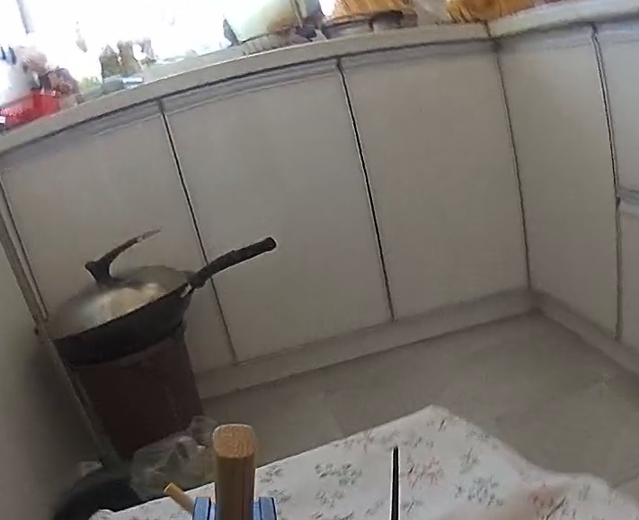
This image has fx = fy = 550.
[request] Give me the range from the camera to the spot located at <235, 494>. Tell me briefly.
[reply] About 4.3 inches.
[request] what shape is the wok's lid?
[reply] The lid is round and domed.
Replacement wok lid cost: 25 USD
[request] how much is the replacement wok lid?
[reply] 25 USD
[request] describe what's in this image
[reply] A kitchen with pale cabinets and a cluttered counter, a lidded wok resting on a dark brown support at the left, and a floral cloth in the foreground.
